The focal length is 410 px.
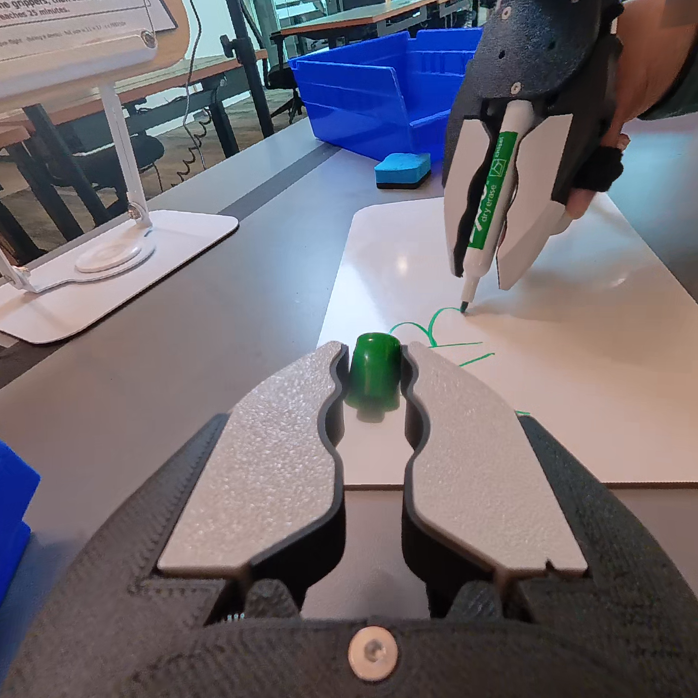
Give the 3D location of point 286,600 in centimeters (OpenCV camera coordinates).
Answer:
(-0.9, 3.6, 5.7)

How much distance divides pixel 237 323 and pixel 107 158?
87.63 inches

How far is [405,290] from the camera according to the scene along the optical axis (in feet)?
0.984

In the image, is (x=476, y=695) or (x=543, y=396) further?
(x=543, y=396)

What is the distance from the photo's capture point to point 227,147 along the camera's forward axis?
7.576 ft

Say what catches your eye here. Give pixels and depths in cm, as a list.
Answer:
- small green plastic marker cap [373,375]: 12.6 cm
- flat white rounded-corner whiteboard [626,388]: 19.4 cm
- blue felt eraser [402,170]: 44.1 cm

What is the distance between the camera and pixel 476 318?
260 mm

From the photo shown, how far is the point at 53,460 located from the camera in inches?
9.32

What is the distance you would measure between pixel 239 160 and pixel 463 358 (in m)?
0.566

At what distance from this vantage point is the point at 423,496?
7.2cm

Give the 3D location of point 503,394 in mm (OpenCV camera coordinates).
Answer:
(82, 24, 208)

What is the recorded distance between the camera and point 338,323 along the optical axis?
0.934 feet

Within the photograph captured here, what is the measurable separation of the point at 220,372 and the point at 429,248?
193 mm

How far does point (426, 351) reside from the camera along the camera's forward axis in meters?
0.119

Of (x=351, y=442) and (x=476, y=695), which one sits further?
(x=351, y=442)

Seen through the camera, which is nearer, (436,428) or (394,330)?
(436,428)

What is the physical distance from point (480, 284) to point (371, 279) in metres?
0.083

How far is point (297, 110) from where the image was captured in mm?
4017
